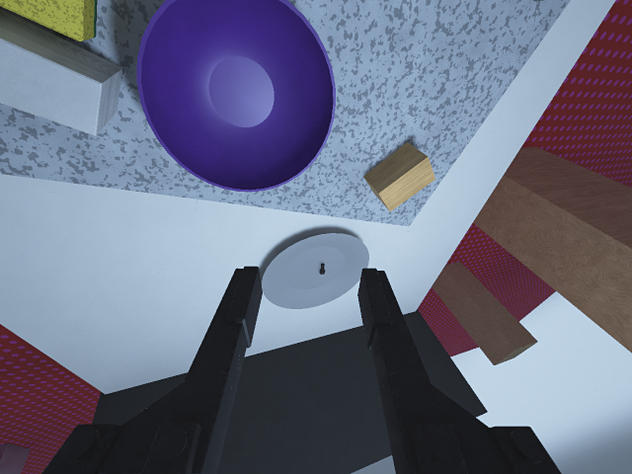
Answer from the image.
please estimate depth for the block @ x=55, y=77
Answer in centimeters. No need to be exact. About 18 cm from the camera.
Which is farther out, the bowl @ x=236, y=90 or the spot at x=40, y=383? The more distant is the spot at x=40, y=383.
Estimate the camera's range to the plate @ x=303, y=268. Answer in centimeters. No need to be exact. Somewhere near 53 cm.
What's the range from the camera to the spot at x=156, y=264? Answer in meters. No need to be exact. About 0.41 m from the camera.
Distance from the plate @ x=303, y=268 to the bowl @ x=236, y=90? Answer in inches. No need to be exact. Around 14 in, point to point.
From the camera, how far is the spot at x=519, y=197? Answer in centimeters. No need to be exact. 109 cm, roughly.
